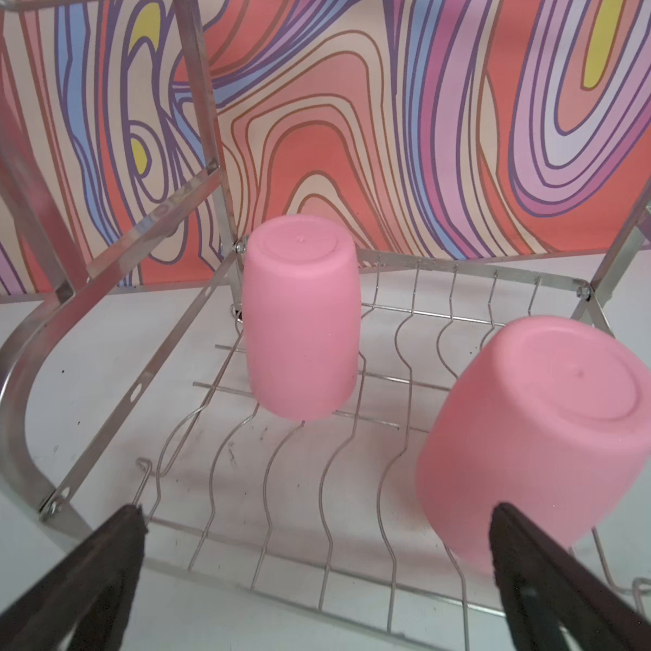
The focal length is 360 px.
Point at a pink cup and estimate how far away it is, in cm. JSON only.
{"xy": [546, 435], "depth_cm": 12.0}
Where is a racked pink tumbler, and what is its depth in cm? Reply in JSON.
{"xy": [300, 299], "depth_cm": 18.6}
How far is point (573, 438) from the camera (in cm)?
11.6
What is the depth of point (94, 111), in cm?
34.7
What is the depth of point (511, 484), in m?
0.138
